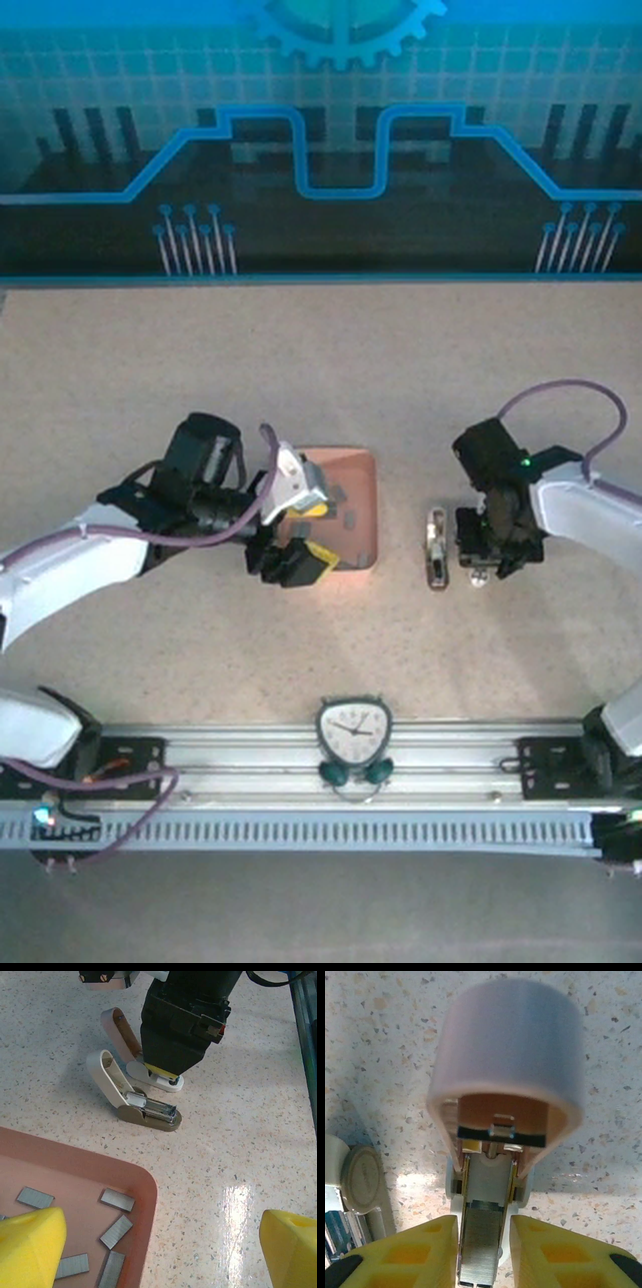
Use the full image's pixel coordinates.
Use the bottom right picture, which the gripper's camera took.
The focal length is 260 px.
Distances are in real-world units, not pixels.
The distance of the spot at x=570, y=1177 from the spot at x=580, y=1230 is about 0.027 m.
The z-distance from the camera to the spot at x=580, y=1230 is 0.113 m.
From where the picture was taken, the spot at x=594, y=1069 is about 0.092 m away.
The vector from the spot at x=347, y=1262 to the spot at x=594, y=1069 has a length of 0.094 m.
Looking through the camera, the spot at x=331, y=1076 is about 0.098 m away.
The depth gap between the spot at x=347, y=1262 and the farther spot at x=457, y=1162 is 0.027 m.
